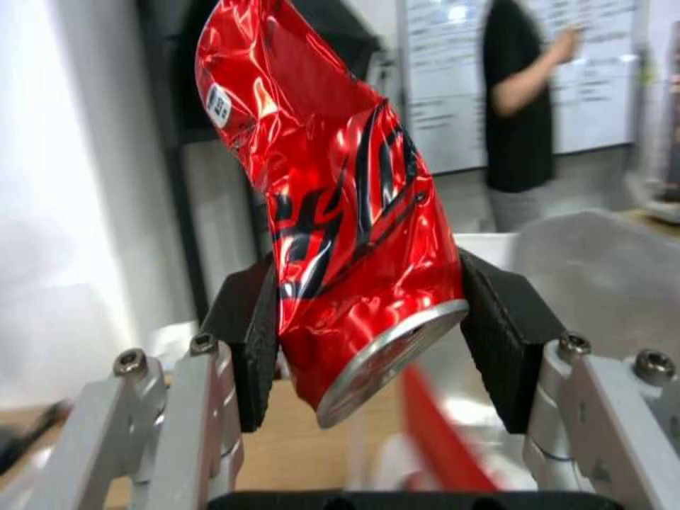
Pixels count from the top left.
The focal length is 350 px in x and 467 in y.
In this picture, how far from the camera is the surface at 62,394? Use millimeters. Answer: 747mm
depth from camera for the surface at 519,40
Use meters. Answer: 1.297m
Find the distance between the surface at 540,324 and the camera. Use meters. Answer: 0.089m
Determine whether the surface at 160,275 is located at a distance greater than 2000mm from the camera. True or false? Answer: false
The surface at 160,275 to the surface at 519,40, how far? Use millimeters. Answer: 1379mm
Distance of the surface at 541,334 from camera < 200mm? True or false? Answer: true
